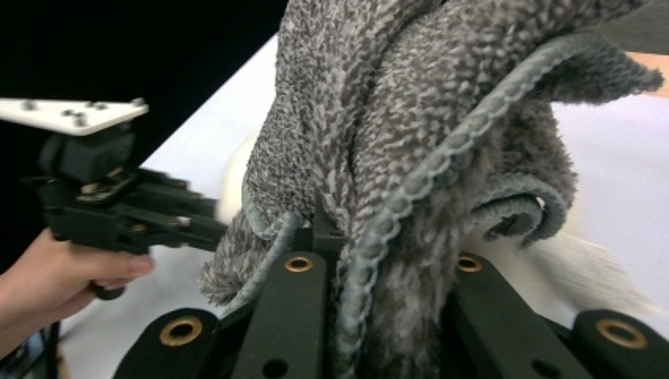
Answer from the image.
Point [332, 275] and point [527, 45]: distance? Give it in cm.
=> ~6.3 cm
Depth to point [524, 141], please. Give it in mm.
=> ~87 mm
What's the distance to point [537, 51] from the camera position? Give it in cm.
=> ~6.2 cm
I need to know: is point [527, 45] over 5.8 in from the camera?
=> no
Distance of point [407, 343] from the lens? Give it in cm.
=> ~6.4 cm
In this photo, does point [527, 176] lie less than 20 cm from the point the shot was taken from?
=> yes
